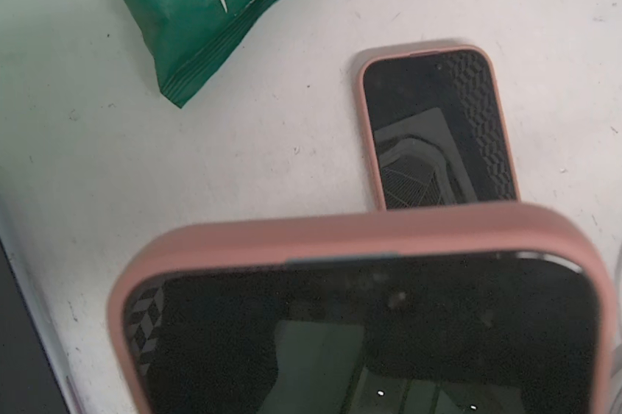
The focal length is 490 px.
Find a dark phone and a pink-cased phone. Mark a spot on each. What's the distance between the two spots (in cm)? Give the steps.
Dark phone: pixel (435, 135), depth: about 25.1 cm
Pink-cased phone: pixel (489, 227), depth: about 6.4 cm
Offset in the image plane: about 3.8 cm
Depth offset = 25.1 - 6.4 = 18.7 cm
Total distance = sqrt(offset in the image plane^2 + depth offset^2) = sqrt(3.8^2 + 18.7^2) = 19.1 cm
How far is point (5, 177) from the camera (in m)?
0.211
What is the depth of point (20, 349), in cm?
19.7
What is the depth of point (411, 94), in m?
0.250
